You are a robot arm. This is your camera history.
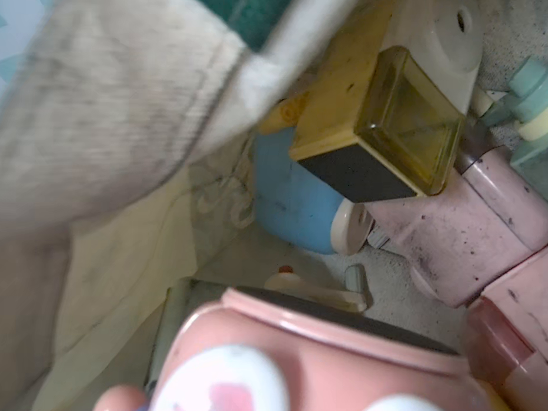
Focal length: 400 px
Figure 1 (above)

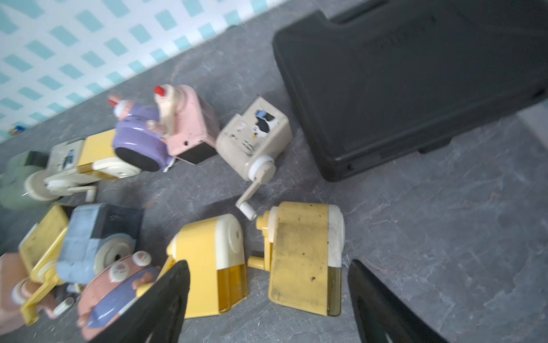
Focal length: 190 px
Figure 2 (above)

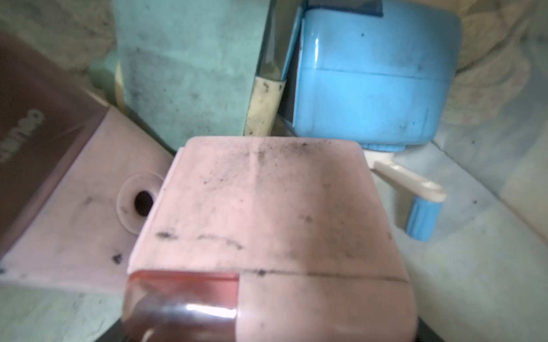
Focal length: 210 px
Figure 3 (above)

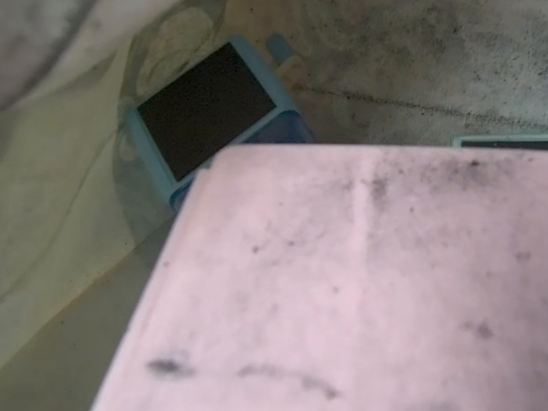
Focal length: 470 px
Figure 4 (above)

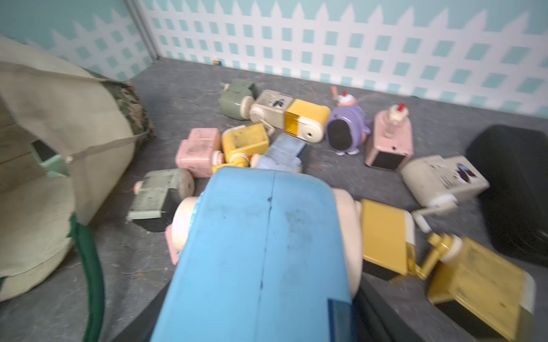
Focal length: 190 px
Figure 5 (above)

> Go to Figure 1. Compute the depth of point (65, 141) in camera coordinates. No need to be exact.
81 mm.
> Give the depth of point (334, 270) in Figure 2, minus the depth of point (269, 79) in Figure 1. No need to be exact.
73 mm.
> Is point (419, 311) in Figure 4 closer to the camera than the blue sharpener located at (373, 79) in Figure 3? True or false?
True.
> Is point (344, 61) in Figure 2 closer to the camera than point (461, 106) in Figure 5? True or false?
True.
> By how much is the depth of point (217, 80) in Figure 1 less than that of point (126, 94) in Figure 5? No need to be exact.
288 mm.
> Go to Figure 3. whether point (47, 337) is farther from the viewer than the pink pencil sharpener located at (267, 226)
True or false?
True.
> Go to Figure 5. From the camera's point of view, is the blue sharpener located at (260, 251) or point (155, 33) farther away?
Point (155, 33).
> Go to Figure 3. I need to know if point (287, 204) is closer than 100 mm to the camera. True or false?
True.
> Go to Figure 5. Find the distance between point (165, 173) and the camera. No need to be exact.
303 mm.
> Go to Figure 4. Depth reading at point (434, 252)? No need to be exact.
70 mm.
